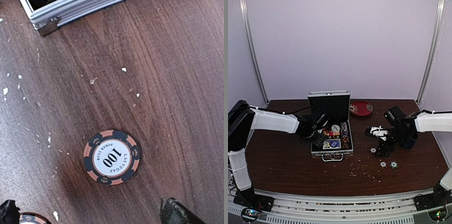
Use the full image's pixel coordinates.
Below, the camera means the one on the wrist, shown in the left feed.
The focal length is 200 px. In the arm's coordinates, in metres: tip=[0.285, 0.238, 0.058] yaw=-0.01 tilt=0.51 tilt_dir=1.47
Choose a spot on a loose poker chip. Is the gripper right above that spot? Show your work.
Loose poker chip: at (112, 156)
Where the gripper would land: (87, 185)
Error right in the picture: about 0.018 m
Error up in the picture: about 0.023 m
Picture right, in the arm's axes = (cos(yaw), sin(yaw)) = (cos(-0.01), sin(-0.01)) = (1.000, -0.010)
Picture up, in the arm's axes = (-sin(yaw), cos(yaw)) = (0.010, 1.000)
Move = error right * picture right + error up * picture up = 0.018 * (1.000, -0.010) + 0.023 * (0.010, 1.000) = (0.018, 0.023) m
Goal = tip + move = (0.285, 0.238) + (0.018, 0.023) = (0.303, 0.261) m
Distance to move = sqrt(0.018^2 + 0.023^2) = 0.029 m
Lined up (within 0.02 m)? 0.029 >= 0.02, so no
